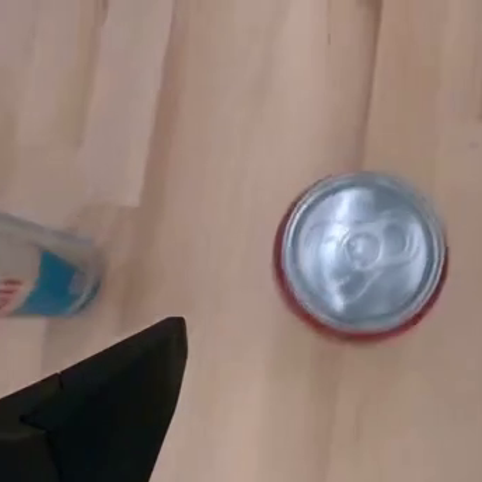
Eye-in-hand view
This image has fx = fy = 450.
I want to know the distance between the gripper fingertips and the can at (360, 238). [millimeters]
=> about 52 mm
